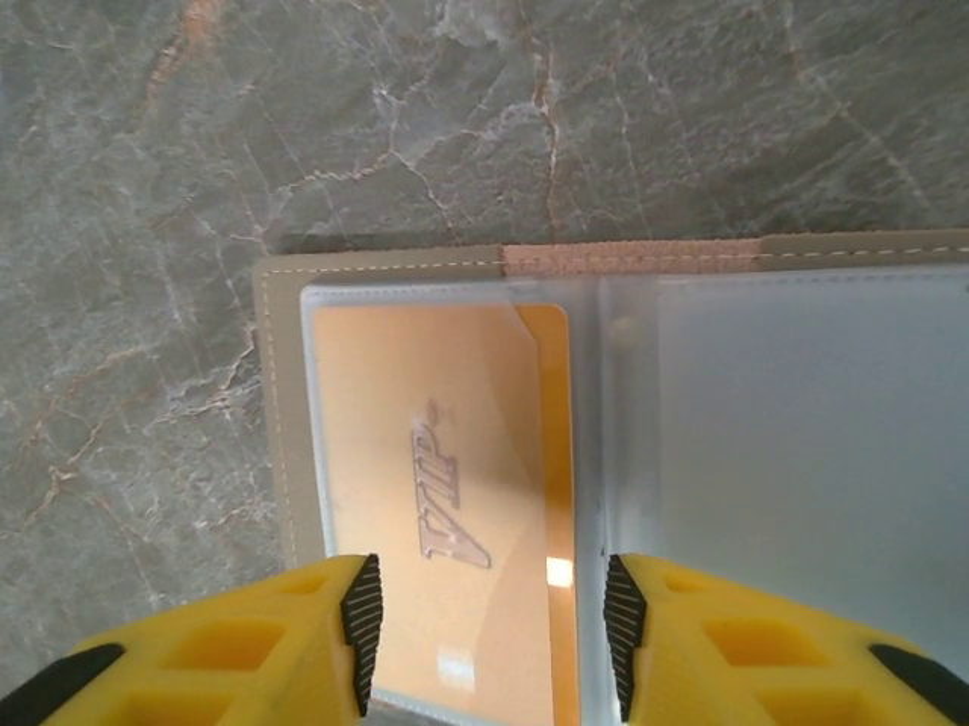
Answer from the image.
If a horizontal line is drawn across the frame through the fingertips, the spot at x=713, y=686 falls below it.
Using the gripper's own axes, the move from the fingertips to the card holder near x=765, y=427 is 4.2 cm right, 2.3 cm up and 0.9 cm forward.
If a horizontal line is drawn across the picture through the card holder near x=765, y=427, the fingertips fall below it.
